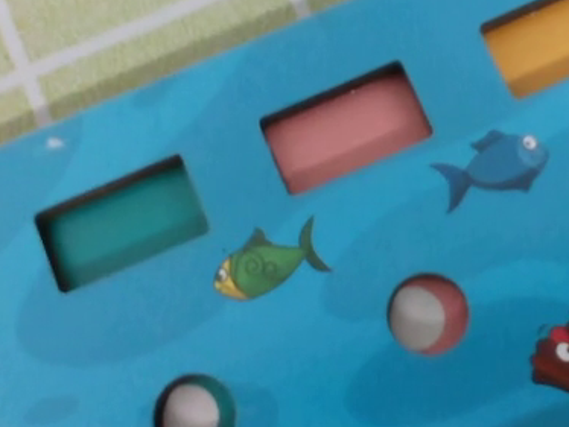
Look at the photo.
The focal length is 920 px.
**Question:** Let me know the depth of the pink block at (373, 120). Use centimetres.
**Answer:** 16 cm

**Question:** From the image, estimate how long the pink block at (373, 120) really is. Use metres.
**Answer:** 0.03 m

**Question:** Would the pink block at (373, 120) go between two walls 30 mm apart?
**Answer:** Yes

